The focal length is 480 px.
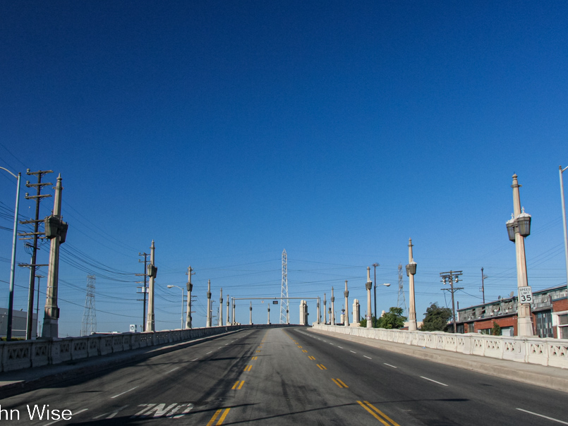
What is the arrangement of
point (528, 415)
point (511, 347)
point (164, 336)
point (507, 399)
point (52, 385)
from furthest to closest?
point (164, 336) → point (511, 347) → point (52, 385) → point (507, 399) → point (528, 415)

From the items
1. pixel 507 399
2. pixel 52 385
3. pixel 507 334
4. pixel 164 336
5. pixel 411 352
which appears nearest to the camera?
pixel 507 399

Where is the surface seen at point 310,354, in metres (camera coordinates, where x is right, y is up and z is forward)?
(1.62, -8.77, 29.54)

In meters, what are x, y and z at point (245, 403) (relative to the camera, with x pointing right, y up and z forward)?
(-0.99, -4.86, 12.16)

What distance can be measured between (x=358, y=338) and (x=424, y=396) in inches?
1487

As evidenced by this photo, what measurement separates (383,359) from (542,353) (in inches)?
363

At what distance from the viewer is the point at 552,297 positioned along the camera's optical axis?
2011 inches

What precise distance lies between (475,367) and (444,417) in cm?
1170

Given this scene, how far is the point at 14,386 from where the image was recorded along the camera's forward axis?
14557 millimetres

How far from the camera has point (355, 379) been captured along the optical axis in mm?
17139

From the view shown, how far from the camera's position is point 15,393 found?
1434 cm

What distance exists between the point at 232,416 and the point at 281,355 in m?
18.4

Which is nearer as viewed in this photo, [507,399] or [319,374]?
[507,399]

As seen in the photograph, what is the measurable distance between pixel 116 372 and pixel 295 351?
1405 centimetres

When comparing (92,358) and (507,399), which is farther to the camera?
(92,358)

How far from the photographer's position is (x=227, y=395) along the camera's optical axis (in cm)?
1364

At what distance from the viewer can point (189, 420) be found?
10166 millimetres

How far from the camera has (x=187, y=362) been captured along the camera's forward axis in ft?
80.3

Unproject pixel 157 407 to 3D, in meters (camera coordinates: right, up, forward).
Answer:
(-3.12, -4.81, 11.85)

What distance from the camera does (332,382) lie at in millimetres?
16182

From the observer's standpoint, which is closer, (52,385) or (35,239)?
(52,385)

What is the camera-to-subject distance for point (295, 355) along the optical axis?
28867mm

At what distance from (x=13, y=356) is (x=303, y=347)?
22.6m
